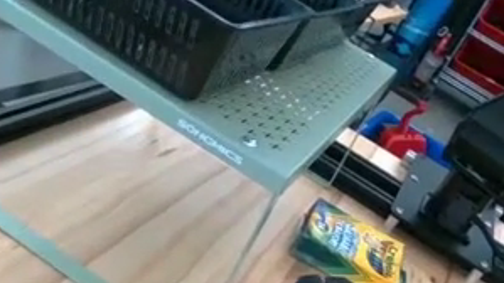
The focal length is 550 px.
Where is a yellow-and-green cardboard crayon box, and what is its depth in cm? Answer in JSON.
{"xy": [341, 246], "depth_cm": 49.5}
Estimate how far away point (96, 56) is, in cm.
28.9
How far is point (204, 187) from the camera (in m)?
0.516
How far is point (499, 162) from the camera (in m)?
0.538
